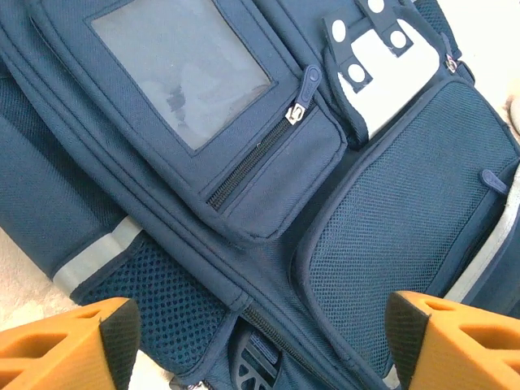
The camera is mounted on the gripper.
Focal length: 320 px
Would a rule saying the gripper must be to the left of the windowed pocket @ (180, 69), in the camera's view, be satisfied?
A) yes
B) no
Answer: B) no
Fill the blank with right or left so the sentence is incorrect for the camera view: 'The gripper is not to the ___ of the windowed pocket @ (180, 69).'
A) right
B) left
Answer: A) right
